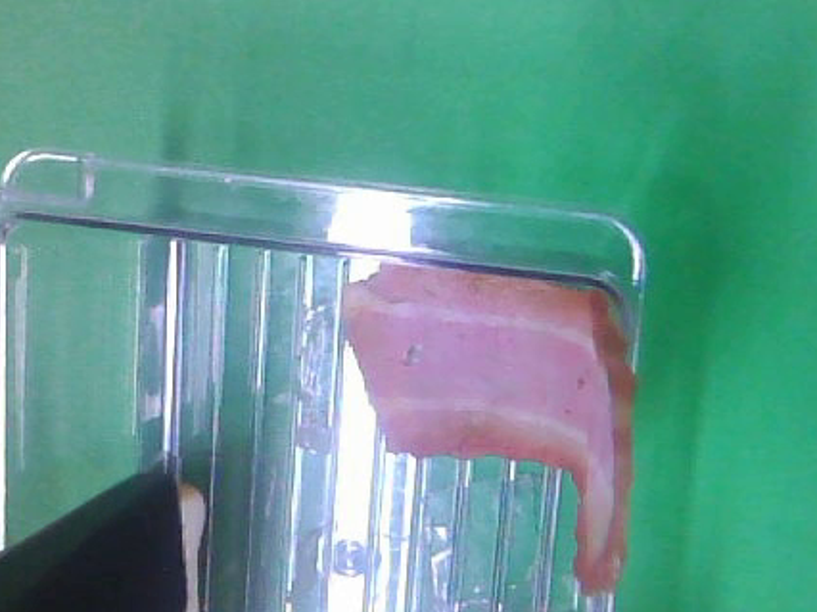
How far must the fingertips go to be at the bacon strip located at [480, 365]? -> Around 9.9 centimeters.
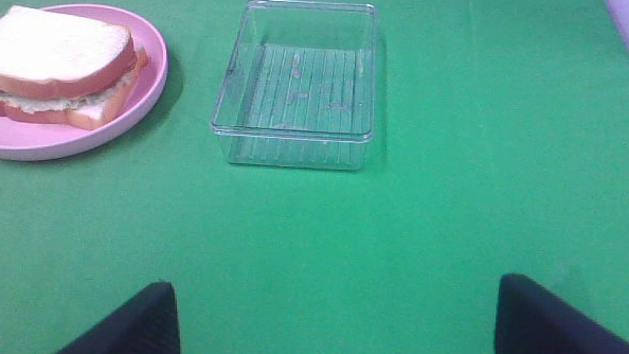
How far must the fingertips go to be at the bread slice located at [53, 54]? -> Around 44.2 centimeters.
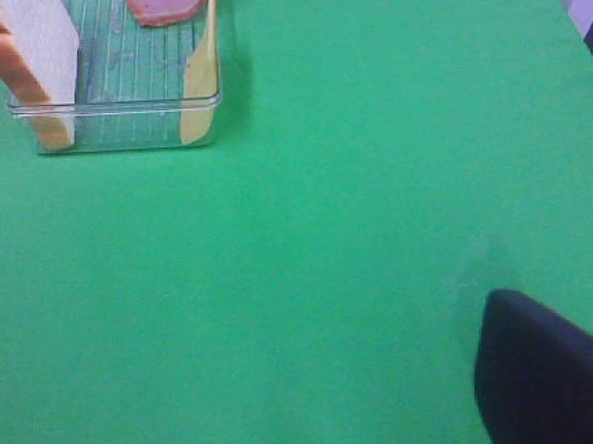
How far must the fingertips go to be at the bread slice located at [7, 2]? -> Around 31.9 centimeters.
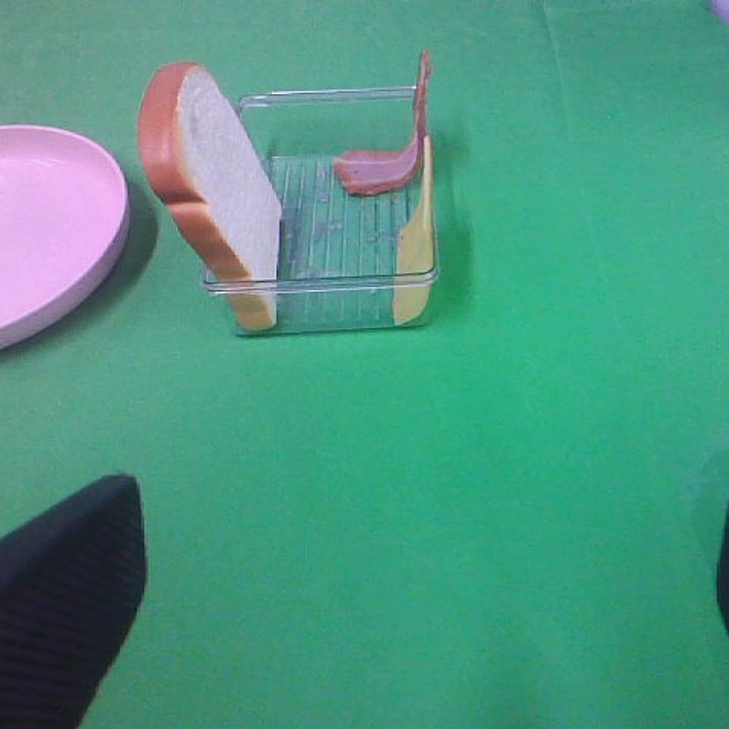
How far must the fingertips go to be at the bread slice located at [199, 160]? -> Around 31.9 centimeters.
